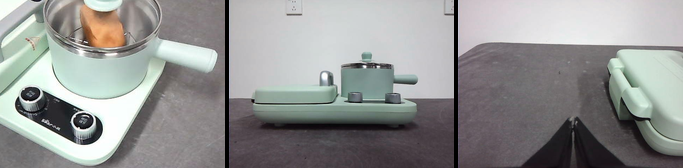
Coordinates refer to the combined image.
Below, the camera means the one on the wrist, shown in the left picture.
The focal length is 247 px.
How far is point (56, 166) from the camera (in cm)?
36.4
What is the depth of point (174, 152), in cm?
38.0
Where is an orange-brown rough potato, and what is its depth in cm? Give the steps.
Pixel: (102, 27)
Edges: (82, 26), (122, 26)
Span in the image = 122 − 82 = 40 px
True span ≈ 5.8 cm
Depth = focal length × true span ÷ span in the image = 247 × 5.8 ÷ 40 = 35.8 cm
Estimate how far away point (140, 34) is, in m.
0.374
